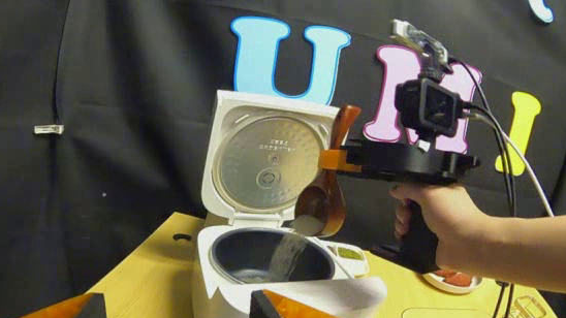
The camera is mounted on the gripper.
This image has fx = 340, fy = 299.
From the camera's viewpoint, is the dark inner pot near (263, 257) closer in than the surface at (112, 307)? No.
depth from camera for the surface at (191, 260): 686 mm.
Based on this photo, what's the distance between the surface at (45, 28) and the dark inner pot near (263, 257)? 867 mm.
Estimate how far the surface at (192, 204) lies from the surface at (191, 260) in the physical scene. 329 mm.
